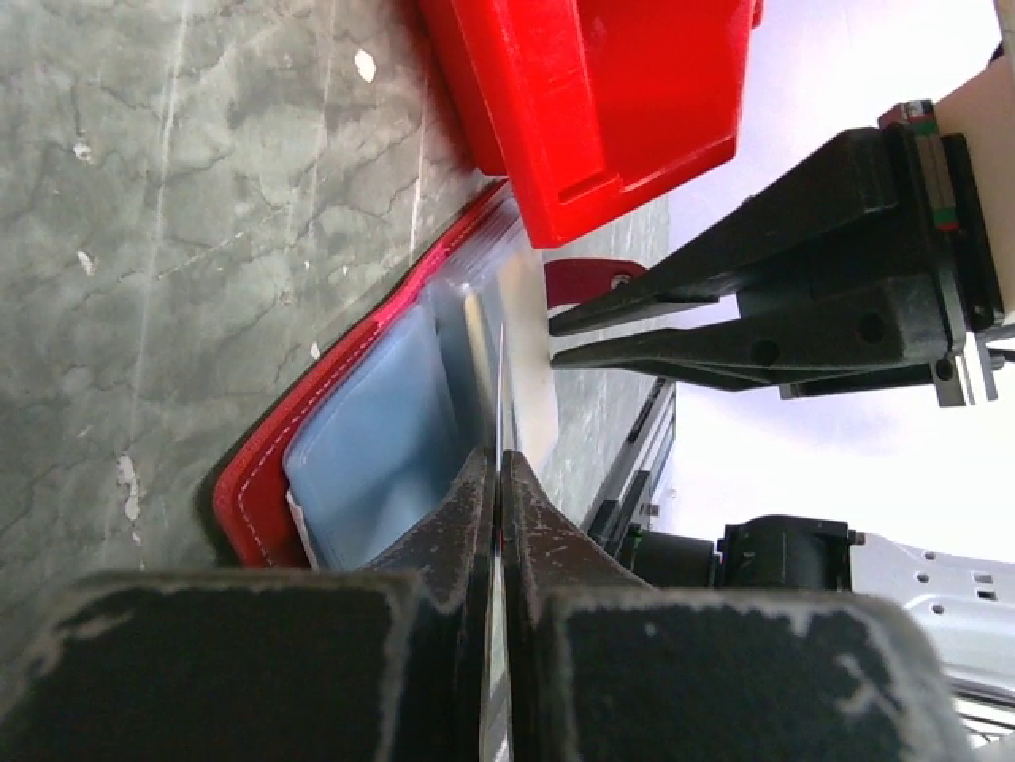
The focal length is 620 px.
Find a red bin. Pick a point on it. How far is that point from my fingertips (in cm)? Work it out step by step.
Where the fingertips would meet: pixel (511, 463), depth ≈ 14.9 cm
Red bin: pixel (619, 142), depth ≈ 19.1 cm
Ahead = object depth - fingertip depth = 19.1 - 14.9 = 4.2 cm
Right of the fingertips ≈ 3.4 cm
Down from the fingertips ≈ -9.4 cm
Distance = √(ahead² + right² + down²) = √(4.2² + 3.4² + (-9.4)²) = 10.8 cm
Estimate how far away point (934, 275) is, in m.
0.15
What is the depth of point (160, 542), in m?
0.10
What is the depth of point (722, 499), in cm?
71.7
